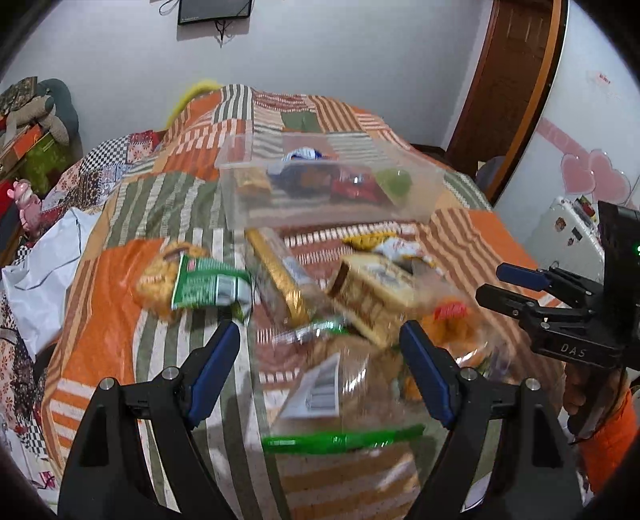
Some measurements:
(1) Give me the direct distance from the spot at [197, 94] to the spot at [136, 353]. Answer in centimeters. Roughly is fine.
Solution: They're about 151cm apart.
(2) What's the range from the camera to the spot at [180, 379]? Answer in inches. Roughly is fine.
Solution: It's roughly 3in from the lens.
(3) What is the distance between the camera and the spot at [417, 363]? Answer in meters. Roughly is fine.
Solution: It's roughly 0.09m from the lens.
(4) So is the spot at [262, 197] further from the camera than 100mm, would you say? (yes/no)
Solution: yes
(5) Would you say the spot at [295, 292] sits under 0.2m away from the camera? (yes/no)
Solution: yes
